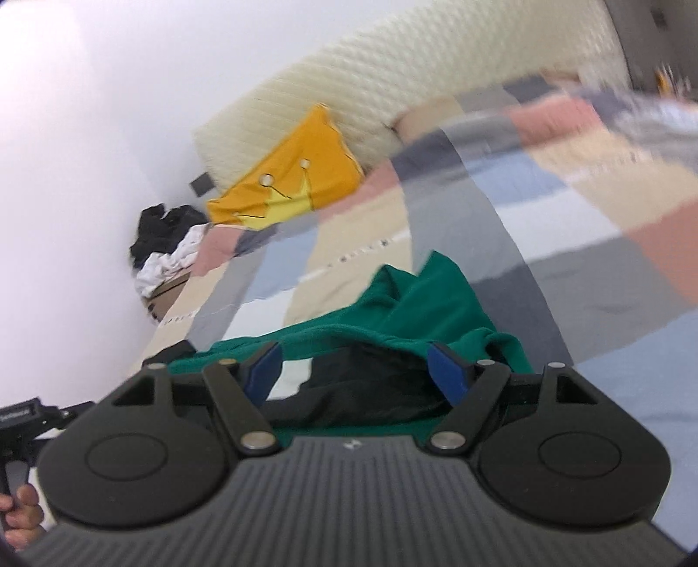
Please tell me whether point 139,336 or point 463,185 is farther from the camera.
point 139,336

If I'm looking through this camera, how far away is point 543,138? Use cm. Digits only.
63.5

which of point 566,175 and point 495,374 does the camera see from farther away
point 566,175

